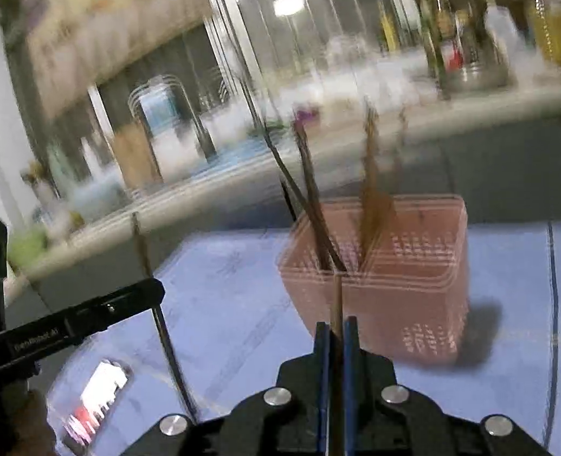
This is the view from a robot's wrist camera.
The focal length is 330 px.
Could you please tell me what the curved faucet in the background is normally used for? It is normally used for running water.
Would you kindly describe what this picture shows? A pink container holding long, thin items stands on a pale bluish surface behind a dark gripper, with a blurry counter and faucet in the background.
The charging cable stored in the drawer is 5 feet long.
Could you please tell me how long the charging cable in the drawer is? The charging cable is 5 feet long.
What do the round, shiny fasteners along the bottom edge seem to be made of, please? Silvery metal
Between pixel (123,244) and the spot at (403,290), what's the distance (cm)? 87.1 centimeters
